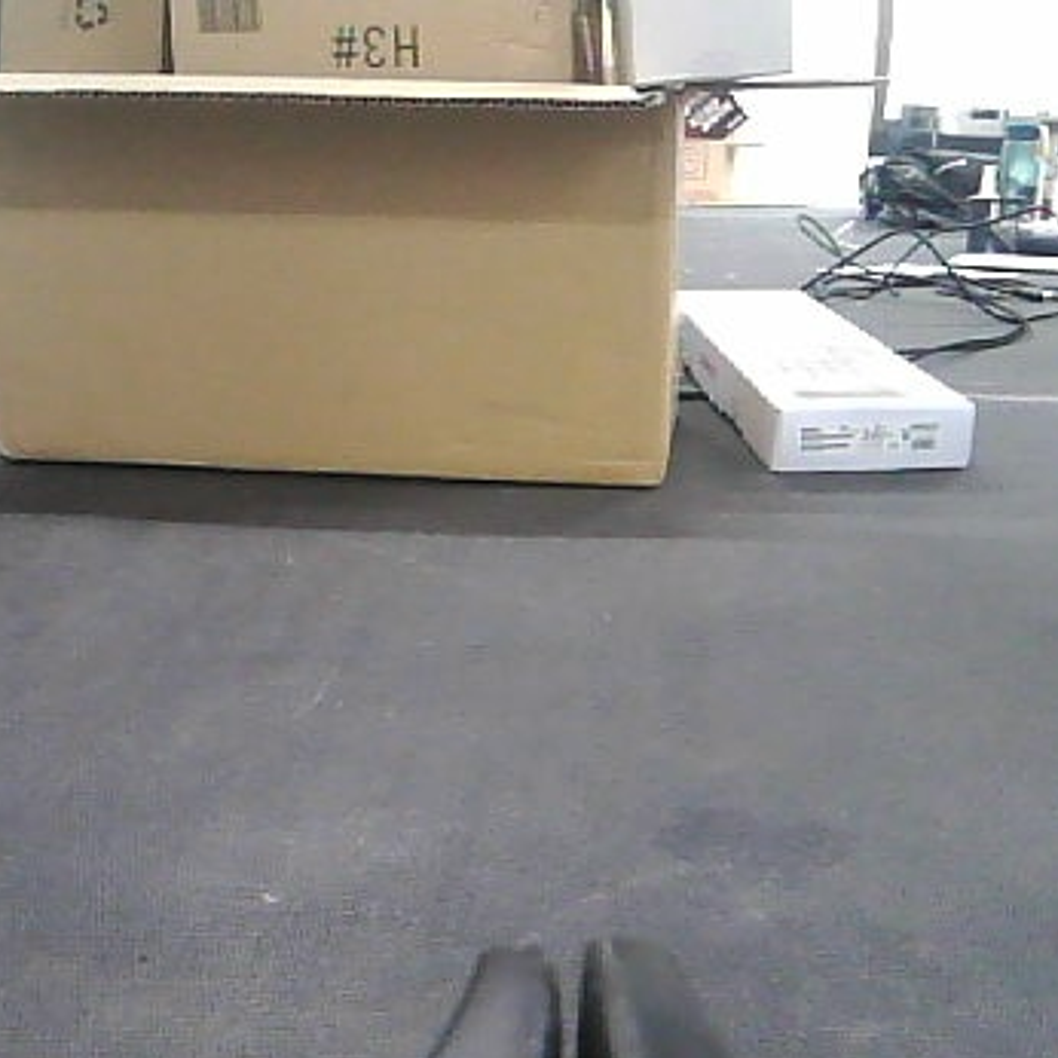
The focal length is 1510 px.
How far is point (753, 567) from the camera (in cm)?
83.6
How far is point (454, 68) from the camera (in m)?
1.082
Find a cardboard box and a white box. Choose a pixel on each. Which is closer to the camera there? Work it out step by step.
Cardboard box: pixel (240, 273), depth ≈ 96.3 cm
White box: pixel (811, 389), depth ≈ 107.3 cm
Depths: 96.3 < 107.3
Answer: cardboard box
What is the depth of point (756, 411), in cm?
108.7
